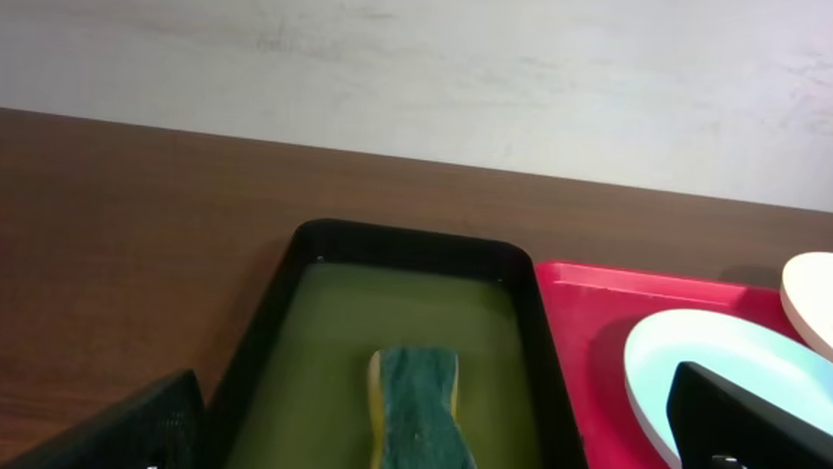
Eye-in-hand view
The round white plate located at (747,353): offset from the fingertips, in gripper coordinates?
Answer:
Right 9.6 inches, down 7.3 inches, forward 8.6 inches.
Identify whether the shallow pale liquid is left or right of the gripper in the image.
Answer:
Left.
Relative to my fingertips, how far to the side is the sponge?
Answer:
Left 0.3 inches.
